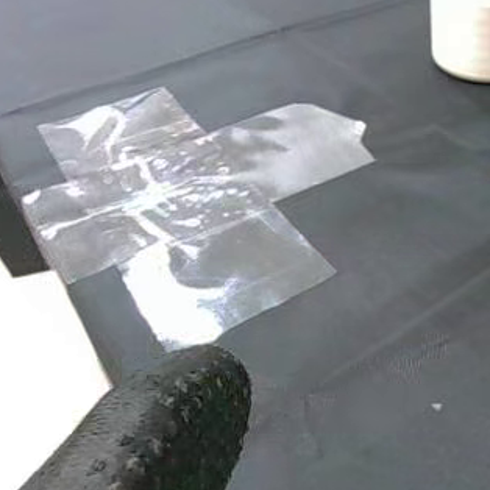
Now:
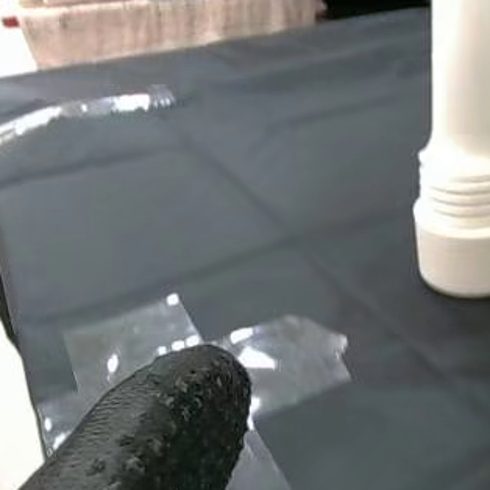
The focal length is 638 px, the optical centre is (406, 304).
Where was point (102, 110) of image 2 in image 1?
out of view
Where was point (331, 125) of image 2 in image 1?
out of view
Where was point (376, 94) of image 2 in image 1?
out of view
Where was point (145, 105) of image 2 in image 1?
out of view
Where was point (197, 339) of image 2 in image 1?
[195, 128]
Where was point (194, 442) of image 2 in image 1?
on the gripper
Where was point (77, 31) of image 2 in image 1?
out of view
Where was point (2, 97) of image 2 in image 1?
out of view
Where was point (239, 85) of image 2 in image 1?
out of view
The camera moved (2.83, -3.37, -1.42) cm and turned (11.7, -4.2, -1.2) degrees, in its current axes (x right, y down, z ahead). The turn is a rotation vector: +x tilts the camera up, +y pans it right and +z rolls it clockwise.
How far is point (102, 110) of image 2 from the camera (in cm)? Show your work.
Match in image 1: out of view, so can't triangulate
Estimated depth ≈ 54.3 cm
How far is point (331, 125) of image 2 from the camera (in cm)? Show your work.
Match in image 1: out of view, so can't triangulate
Estimated depth ≈ 50.1 cm
